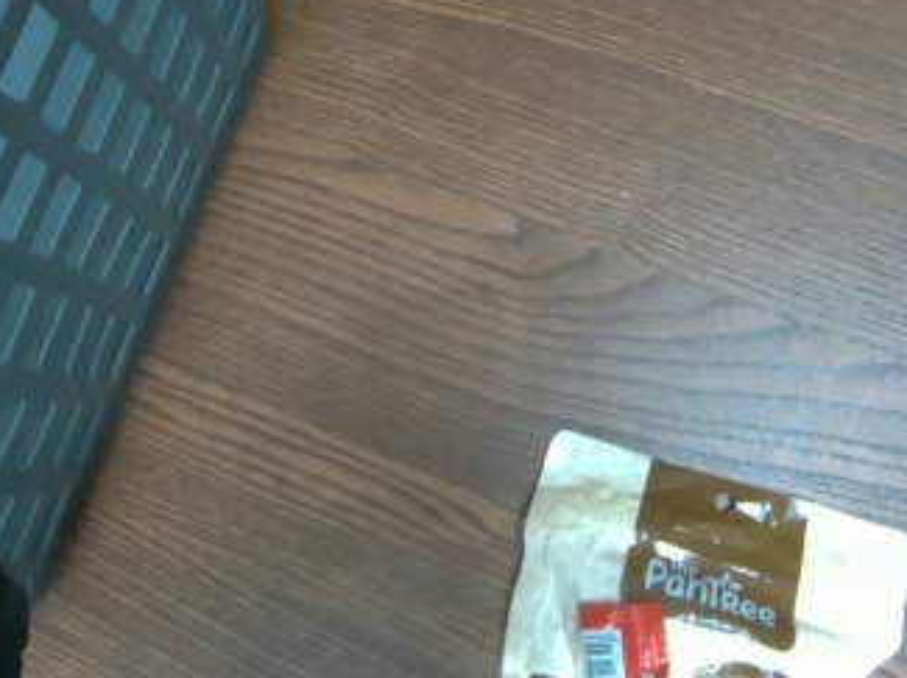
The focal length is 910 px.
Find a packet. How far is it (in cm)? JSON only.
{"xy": [771, 576], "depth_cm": 37.0}
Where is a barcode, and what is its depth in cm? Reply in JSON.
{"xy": [604, 648], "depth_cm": 35.6}
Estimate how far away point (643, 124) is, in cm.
42.4
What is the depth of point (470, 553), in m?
0.394
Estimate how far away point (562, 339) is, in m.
0.408
